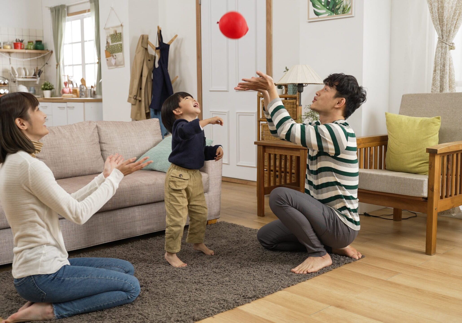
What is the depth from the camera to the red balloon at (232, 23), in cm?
271.3
